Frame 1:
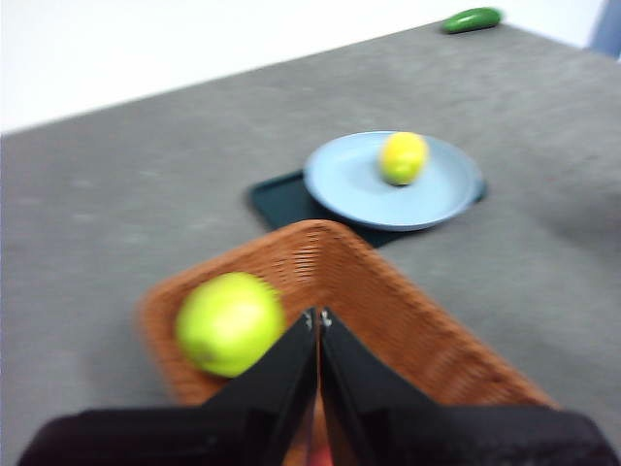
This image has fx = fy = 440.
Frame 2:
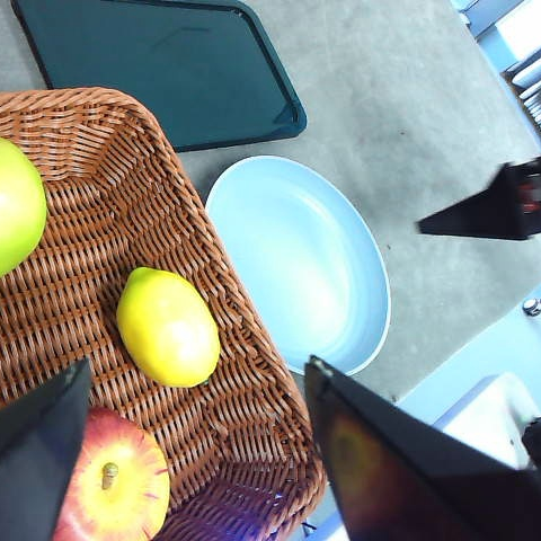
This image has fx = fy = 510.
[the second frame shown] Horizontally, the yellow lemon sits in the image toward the left.
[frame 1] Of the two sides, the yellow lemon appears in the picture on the right.
